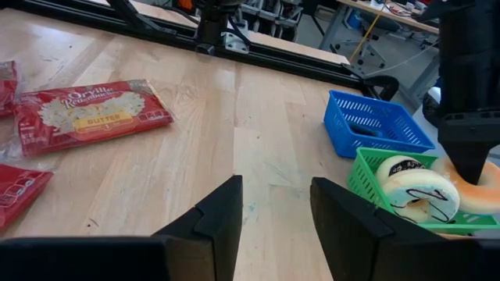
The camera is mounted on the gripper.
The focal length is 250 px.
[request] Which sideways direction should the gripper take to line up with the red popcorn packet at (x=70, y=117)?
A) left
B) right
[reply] A) left
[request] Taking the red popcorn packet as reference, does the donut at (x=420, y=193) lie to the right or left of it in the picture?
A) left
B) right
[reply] B) right
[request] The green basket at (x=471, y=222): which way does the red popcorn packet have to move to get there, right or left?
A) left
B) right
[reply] B) right
